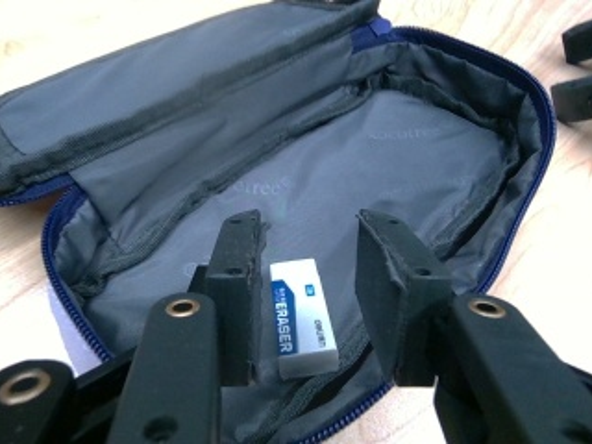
Which of these is closer to the viewer: pixel (x=528, y=58) or pixel (x=167, y=69)?
pixel (x=167, y=69)
Between pixel (x=191, y=137) and pixel (x=546, y=78), what's closest to the camera?
pixel (x=191, y=137)
Camera distance of pixel (x=197, y=69), in centimeters?
17.9 cm
which one closer to camera, pixel (x=333, y=71) or pixel (x=502, y=217)?
pixel (x=502, y=217)
How far do you reckon pixel (x=502, y=217) is from pixel (x=191, y=137), in centimeters?
12.7 cm
Based on this photo, what's the distance between pixel (x=197, y=69) and pixel (x=167, y=69), in centimeters?
1.9 cm
